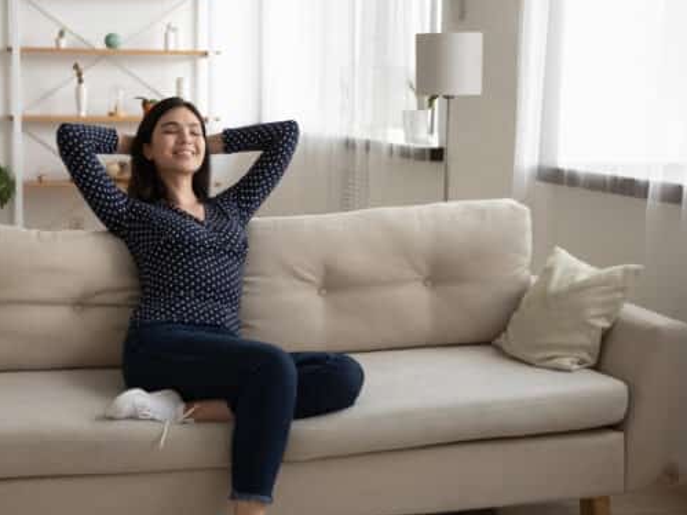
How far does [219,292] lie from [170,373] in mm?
320

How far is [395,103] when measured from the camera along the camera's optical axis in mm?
5947

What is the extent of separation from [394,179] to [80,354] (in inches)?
123

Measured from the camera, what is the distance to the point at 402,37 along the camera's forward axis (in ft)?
19.1

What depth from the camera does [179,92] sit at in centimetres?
763

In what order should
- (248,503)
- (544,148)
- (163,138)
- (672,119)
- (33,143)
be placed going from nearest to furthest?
1. (248,503)
2. (163,138)
3. (672,119)
4. (544,148)
5. (33,143)

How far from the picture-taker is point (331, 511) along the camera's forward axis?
282 cm

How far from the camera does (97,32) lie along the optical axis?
7.54 meters

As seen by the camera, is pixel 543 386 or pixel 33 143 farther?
pixel 33 143

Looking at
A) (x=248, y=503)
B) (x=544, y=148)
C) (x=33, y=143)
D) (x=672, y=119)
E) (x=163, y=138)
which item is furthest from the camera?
(x=33, y=143)

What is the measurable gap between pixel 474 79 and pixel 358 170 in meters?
2.17

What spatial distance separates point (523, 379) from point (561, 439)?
6.7 inches

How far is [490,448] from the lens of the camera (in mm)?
2941

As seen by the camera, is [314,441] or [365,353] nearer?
[314,441]

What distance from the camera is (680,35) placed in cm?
374

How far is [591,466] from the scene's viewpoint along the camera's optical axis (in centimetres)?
303

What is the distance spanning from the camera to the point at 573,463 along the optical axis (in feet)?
9.88

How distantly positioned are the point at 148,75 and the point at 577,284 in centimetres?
493

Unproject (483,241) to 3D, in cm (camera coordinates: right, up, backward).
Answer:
(38, 4, -343)

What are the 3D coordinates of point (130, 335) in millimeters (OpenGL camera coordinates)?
(-512, -186, -2970)

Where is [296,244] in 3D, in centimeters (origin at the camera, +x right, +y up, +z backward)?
(-12, 3, -330)

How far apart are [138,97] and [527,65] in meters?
3.23
